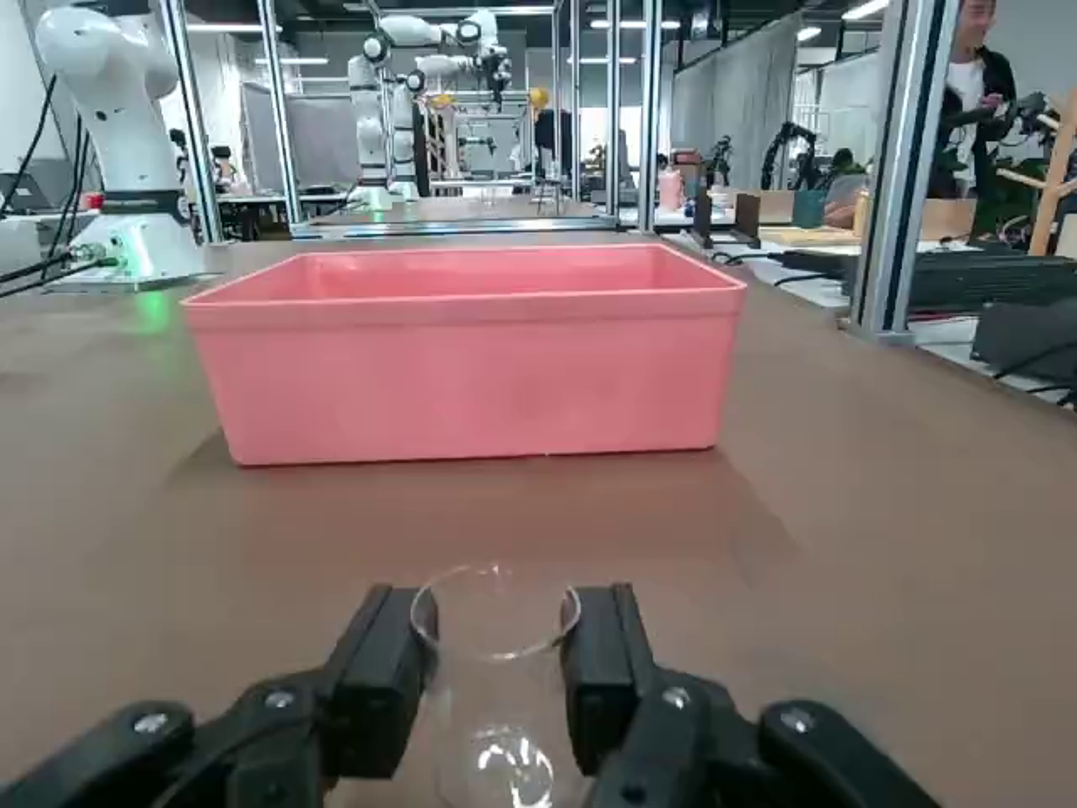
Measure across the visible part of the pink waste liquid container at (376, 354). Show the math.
Real size ≈ 30.1 cm
Opposite edges: (202, 361), (732, 343)
Apparent size = √((732 - 202)² + (361 - 343)²) = 530 px
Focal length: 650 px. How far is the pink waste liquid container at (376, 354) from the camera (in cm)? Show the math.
Distance = focal length · real size / apparent size = 650 · 30.1 / 530 = 36.9 cm
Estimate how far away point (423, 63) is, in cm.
355.9
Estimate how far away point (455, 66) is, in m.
3.627
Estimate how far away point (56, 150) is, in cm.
486.2
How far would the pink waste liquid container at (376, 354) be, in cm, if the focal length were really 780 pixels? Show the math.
Distance = focal length · real size / apparent size = 780 · 30.1 / 530 = 44.3 cm
